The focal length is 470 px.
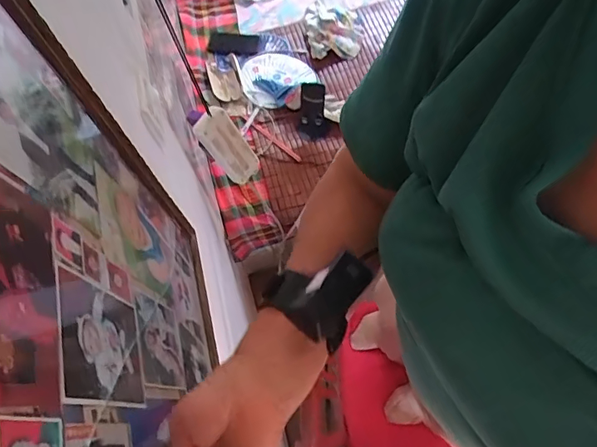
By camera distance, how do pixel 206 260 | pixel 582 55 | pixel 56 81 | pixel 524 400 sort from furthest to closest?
pixel 206 260 > pixel 56 81 > pixel 524 400 > pixel 582 55

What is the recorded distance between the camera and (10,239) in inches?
9.74

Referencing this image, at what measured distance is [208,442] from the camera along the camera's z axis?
1.103ft

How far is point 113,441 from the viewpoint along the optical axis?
299 mm

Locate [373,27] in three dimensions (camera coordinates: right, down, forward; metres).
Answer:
(0.216, -0.564, 1.334)

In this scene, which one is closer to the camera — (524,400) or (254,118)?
(524,400)

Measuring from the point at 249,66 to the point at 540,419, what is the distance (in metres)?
1.252

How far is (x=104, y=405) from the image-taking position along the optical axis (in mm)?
297

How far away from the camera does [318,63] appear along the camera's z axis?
1309mm

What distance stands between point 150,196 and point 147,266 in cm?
11.1

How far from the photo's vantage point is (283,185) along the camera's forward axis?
1.223 meters

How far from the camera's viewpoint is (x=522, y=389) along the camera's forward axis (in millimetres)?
230

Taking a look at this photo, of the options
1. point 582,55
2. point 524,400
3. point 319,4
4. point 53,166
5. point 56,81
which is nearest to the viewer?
point 582,55

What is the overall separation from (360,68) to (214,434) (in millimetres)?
1222

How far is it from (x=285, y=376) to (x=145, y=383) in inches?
4.85

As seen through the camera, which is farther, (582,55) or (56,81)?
(56,81)

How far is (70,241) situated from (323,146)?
979 millimetres

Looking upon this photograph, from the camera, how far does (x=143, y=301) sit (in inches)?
16.92

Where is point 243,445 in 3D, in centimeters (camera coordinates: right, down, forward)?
(-4.0, 16.1, 33.8)

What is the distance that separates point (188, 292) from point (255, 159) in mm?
509

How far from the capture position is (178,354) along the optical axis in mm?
497

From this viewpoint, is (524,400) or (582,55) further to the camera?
(524,400)

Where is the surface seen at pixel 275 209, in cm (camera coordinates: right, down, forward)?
(-5.9, -3.6, 120.5)
